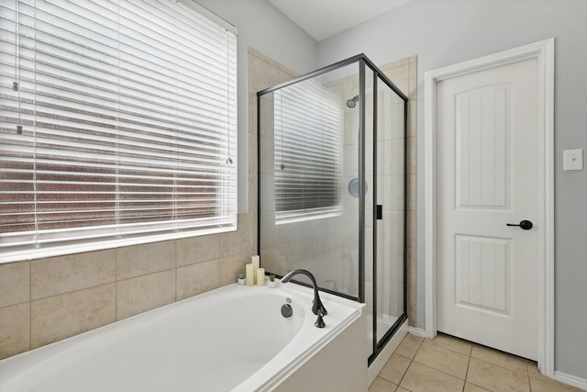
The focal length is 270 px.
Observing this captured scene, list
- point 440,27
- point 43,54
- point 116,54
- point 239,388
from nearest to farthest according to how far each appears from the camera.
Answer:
point 239,388, point 43,54, point 116,54, point 440,27

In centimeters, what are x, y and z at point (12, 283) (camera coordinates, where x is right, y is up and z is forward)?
(-110, -34, 105)

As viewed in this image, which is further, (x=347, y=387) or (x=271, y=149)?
(x=271, y=149)

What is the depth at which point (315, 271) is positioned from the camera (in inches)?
71.3

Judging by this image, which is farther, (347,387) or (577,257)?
(577,257)

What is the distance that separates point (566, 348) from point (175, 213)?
2.47 metres

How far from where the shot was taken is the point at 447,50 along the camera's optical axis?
204 cm

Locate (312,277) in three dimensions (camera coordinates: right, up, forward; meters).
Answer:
(0.10, -0.45, 1.48)

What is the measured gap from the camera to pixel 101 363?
1147 millimetres

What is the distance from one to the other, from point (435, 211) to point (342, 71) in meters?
1.29

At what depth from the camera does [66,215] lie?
1205mm

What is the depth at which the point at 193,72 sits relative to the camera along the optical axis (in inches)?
65.9

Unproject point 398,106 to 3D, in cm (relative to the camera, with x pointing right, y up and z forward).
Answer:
(82, 70, 211)

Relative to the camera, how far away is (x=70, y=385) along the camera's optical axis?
3.43 ft

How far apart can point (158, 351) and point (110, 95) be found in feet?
4.17

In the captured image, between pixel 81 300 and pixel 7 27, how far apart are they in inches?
45.7

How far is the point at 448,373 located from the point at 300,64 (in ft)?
8.70

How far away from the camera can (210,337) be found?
4.91 ft

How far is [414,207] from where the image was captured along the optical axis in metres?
2.20

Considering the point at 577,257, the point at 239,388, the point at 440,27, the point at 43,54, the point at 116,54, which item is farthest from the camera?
the point at 440,27

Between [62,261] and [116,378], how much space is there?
56 cm

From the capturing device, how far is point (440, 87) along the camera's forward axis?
2.12 meters

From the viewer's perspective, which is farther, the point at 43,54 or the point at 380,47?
the point at 380,47
